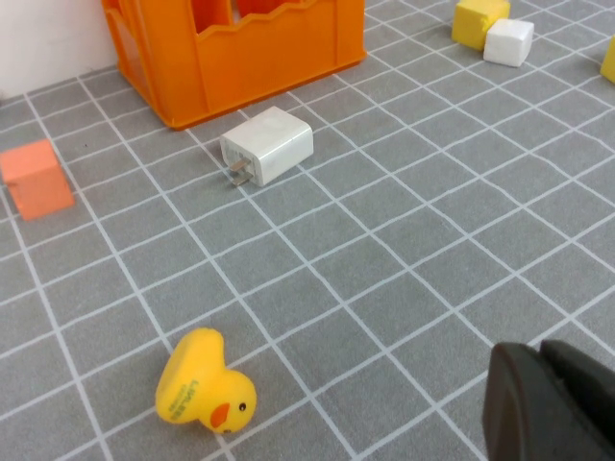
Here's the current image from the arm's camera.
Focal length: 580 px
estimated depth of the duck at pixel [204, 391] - 26.3 cm
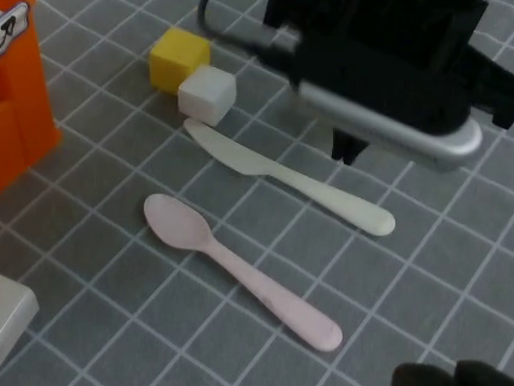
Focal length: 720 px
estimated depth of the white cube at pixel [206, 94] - 55.8 cm
